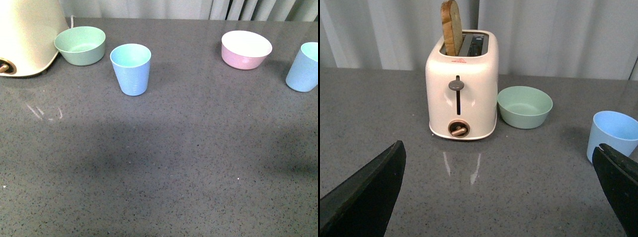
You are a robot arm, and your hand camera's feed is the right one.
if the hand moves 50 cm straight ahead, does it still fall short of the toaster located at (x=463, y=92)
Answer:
no
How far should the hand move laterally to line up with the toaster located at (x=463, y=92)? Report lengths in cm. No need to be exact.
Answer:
3 to the left
